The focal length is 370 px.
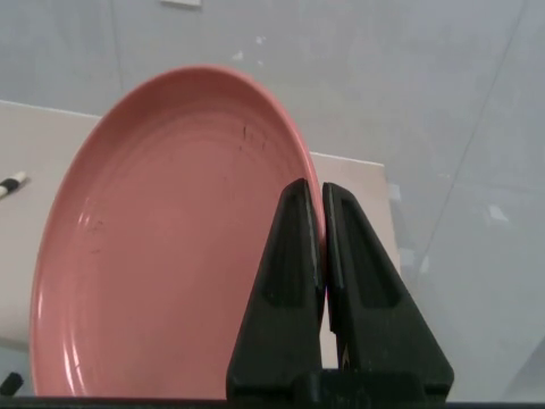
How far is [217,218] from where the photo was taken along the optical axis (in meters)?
0.159

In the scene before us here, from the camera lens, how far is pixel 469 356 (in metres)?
1.089

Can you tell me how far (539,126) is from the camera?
0.731 m

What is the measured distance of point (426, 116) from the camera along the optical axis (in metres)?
0.766

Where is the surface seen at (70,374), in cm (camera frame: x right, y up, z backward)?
(-9.5, -8.0, -17.9)

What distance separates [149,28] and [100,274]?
74.0cm

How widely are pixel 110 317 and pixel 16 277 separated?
1.286ft

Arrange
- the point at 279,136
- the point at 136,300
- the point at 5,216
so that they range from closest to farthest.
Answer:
the point at 279,136 < the point at 136,300 < the point at 5,216

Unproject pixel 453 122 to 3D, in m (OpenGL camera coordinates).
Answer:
(0.379, 0.173, -0.761)

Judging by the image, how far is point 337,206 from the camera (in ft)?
0.348

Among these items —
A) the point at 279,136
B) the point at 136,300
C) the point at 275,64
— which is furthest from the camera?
the point at 275,64

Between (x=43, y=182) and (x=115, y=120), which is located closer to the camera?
(x=115, y=120)

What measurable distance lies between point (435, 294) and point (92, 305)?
3.243 feet

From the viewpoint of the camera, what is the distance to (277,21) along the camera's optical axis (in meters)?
0.730

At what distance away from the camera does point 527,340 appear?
40.10 inches

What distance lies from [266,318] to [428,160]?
32.51 inches

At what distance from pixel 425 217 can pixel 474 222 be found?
0.376 feet

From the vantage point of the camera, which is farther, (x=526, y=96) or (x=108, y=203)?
(x=526, y=96)

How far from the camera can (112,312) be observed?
184mm

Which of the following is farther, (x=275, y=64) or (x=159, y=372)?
(x=275, y=64)

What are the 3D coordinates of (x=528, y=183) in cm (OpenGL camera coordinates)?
(56.8, 4.7, -79.5)

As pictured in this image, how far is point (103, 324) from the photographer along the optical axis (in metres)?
0.184

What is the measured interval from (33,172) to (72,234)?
62.7 cm
